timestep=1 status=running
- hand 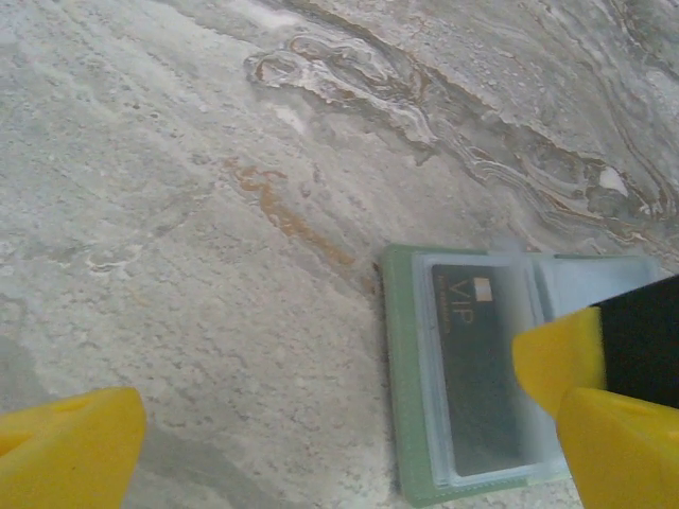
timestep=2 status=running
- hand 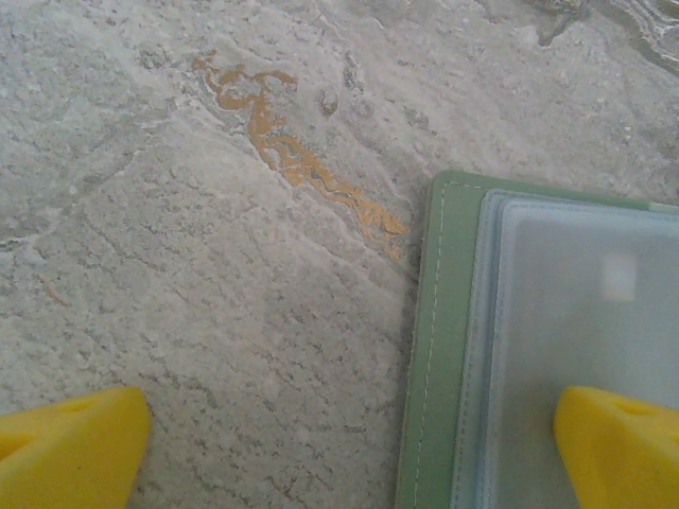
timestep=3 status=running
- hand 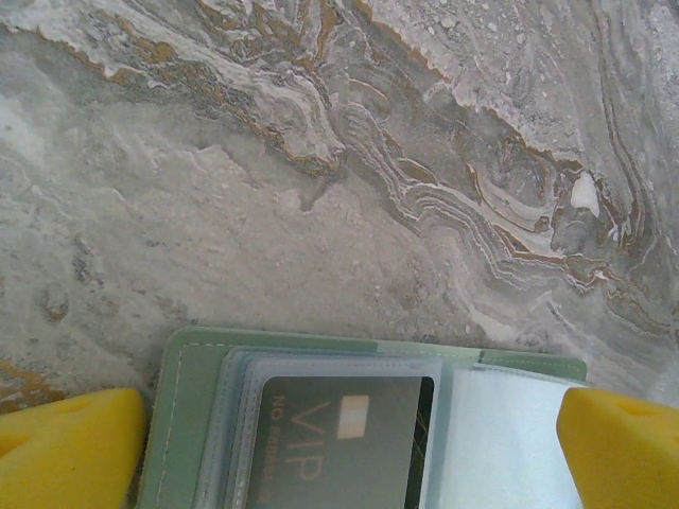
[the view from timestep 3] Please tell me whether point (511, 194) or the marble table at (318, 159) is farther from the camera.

point (511, 194)

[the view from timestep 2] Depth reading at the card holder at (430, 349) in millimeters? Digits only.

100

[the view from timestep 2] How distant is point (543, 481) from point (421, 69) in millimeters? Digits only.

107

